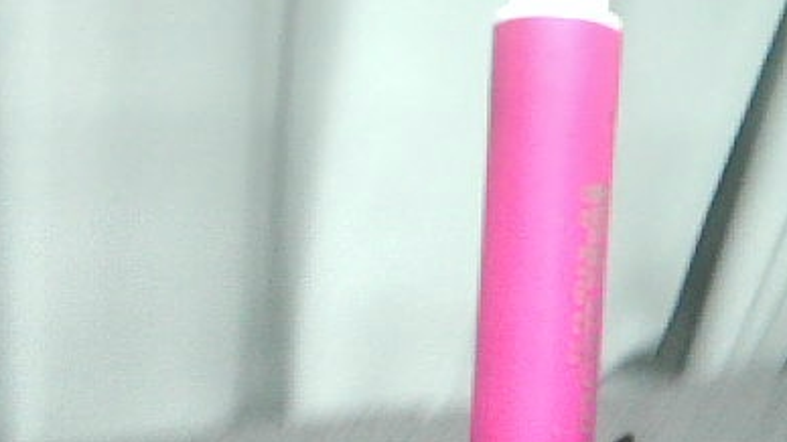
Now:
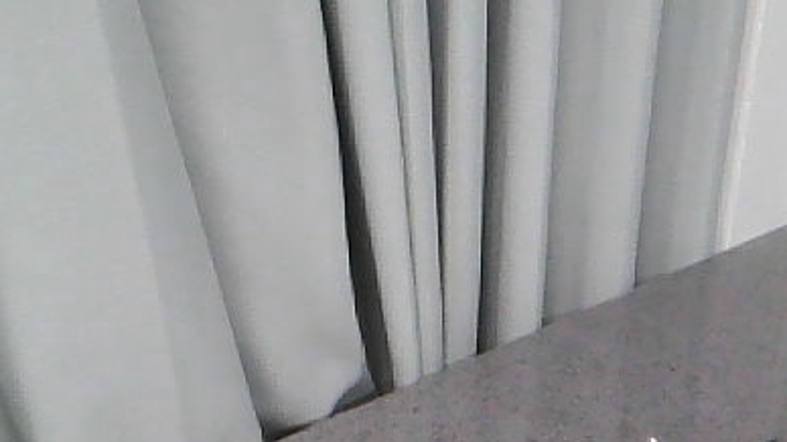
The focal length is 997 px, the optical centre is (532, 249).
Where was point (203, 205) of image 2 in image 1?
hidden
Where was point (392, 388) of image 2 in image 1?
[683, 377]
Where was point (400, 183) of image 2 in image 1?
out of view
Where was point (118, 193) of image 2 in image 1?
hidden
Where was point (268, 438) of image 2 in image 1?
hidden
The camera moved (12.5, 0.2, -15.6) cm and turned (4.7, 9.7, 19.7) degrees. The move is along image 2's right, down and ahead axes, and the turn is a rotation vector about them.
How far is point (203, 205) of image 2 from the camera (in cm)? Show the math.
Same point in image 1: hidden, so can't triangulate
Estimated depth ≈ 60.5 cm
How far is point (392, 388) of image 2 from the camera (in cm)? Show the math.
Same point in image 1: (683, 377)
Lens distortion: small
With the camera's turn undone = (683, 377) rotated by (-4.7, -9.7, -19.7) degrees = (565, 427)
Disparity in x = 565 − 392 = 173 px
Pixels from centre = 565 − 532 = 33 px
Depth = (focal length × move right − pixels from centre × move ahead) / disparity = (997 × 12.5 − 33 × (-15.6)) / 173 = (12462.5 − (-514.8)) / 173 = 12977.3 / 173 = 75.0 cm
